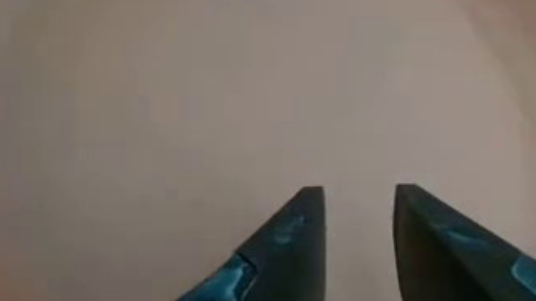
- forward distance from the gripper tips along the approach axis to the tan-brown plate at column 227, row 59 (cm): 14.5
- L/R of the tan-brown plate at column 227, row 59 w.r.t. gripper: left
